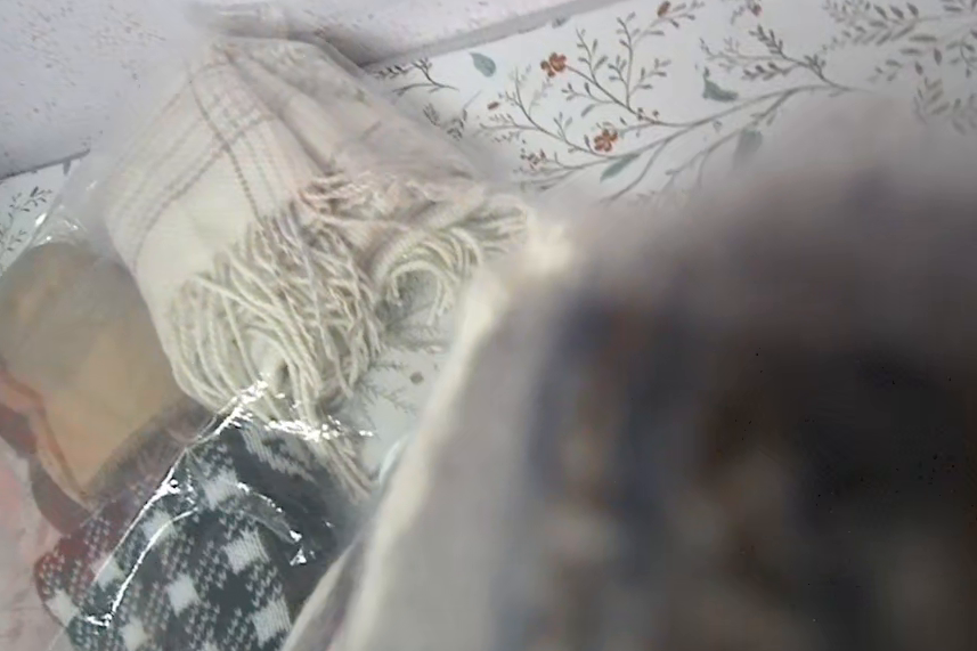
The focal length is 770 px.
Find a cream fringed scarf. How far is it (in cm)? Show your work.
Location: (301, 217)
Opposite edges: (189, 394), (373, 92)
Size in pixels = sqrt((373 - 189)^2 + (394 - 92)^2) = 354 px
Actual size ≈ 22.4 cm
Distance from the camera = focal length * actual size / size in pixels = 770 * 22.4 / 354 = 48.7 cm
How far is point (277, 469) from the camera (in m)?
0.446
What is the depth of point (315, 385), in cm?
46.8
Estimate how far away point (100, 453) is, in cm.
48.9
